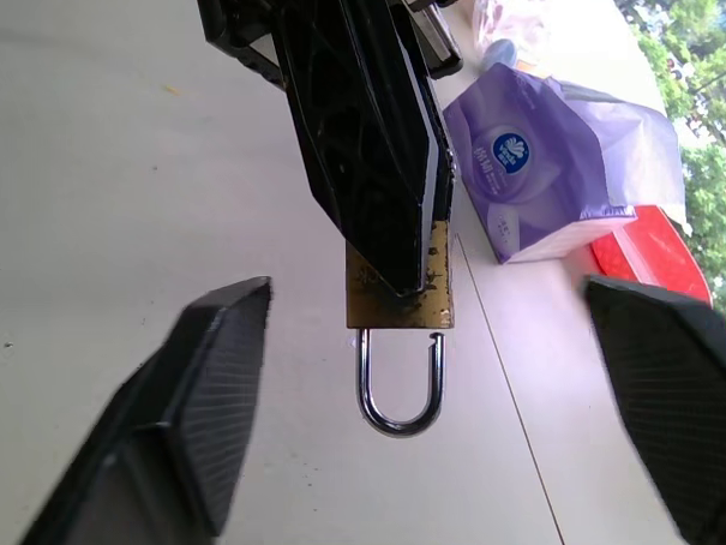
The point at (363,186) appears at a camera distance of 9.8 centimeters.
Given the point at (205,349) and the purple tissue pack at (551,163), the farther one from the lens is the purple tissue pack at (551,163).
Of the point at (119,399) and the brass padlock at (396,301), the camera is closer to the point at (119,399).
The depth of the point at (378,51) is 9.4 centimeters.
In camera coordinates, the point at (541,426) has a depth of 28.9 centimeters.
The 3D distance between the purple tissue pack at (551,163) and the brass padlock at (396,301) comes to 25.7 centimeters.
